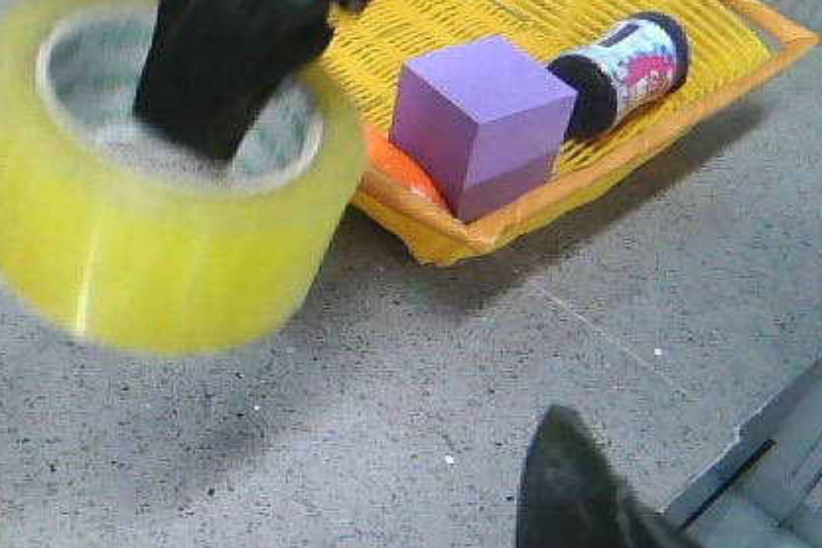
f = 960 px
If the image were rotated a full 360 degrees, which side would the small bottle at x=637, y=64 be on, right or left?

Right

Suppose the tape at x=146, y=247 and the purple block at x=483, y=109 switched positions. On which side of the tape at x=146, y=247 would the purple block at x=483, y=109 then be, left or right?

Left

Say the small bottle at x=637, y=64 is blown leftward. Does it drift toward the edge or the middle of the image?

The middle

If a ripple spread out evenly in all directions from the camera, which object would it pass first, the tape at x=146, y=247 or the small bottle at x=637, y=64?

The tape

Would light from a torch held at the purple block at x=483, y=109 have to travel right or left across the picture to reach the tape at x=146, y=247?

Left

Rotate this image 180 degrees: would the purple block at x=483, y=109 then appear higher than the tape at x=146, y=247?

No

